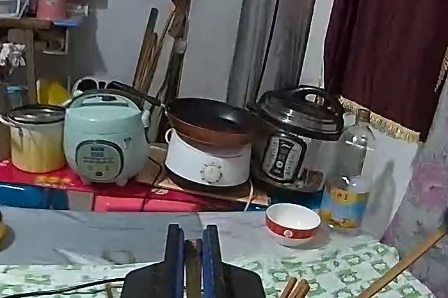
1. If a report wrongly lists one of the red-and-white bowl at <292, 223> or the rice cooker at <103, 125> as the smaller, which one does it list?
The rice cooker
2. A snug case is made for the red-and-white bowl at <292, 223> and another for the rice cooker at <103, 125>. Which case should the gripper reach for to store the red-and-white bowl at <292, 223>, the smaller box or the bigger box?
The smaller box
